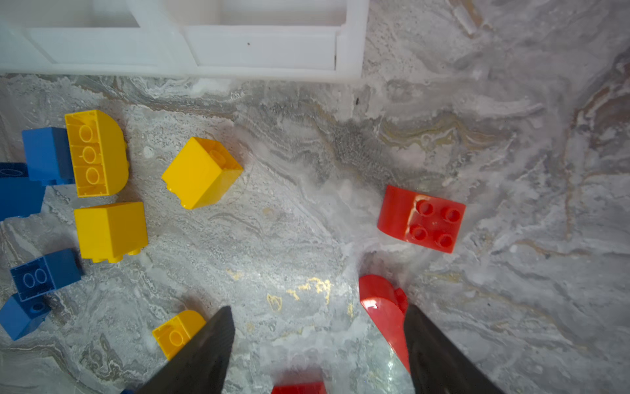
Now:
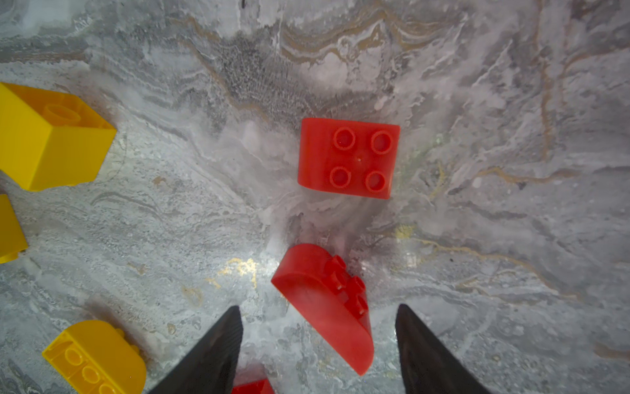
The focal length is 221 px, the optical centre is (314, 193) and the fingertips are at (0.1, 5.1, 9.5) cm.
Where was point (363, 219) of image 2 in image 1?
[422, 263]
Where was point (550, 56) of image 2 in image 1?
[573, 170]
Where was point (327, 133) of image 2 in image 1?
[412, 202]
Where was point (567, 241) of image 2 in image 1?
[580, 303]
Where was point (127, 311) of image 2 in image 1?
[216, 307]
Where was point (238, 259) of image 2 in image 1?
[317, 279]
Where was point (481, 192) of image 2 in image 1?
[516, 256]
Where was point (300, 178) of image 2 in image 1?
[381, 226]
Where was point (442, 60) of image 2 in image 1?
[495, 161]
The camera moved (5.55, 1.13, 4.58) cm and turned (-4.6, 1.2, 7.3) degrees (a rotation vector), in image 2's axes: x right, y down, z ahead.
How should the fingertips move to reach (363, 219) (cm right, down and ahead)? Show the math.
In image 1: (422, 263)
Lens distortion: small
With the camera's turn undone = (422, 263) rotated by (4.6, -1.2, -7.3) degrees = (421, 230)
Parallax in x = 421 - 363 = 58 px
Pixels from centre = 421 - 314 = 107 px
Depth = (focal length * move right - pixels from centre * move ahead) / parallax = (221 * 5.55 - 107 * 4.58) / 58 = (1226.55 - 490.06) / 58 = 736.49 / 58 = 12.7 cm
Right of the camera = (x - centre x) * depth / focal length = (363 - 314) * 12.7 / 221 = 2.8 cm
Down from the camera = (y - centre y) * depth / focal length = (219 - 193) * 12.7 / 221 = 1.5 cm
From the fingertips = (right, down, depth) - fingertips = (2.8, 1.5, 12.7) - (0.1, 5.1, 9.5) = (2.7, -3.6, 3.2) cm
Would the fingertips close on that exact spot? no
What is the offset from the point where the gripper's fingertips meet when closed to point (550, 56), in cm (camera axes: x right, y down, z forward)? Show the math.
In image 1: (573, 170)
Lens distortion: small, but non-square pixels can throw off triangulation
Estimated depth ≈ 10.2 cm
Right of the camera ≈ 10.9 cm
Down from the camera ≈ -5.9 cm
From the fingertips = (right, down, depth) - fingertips = (10.9, -5.9, 10.2) - (0.1, 5.1, 9.5) = (10.8, -11.0, 0.7) cm
Would the fingertips close on that exact spot? no
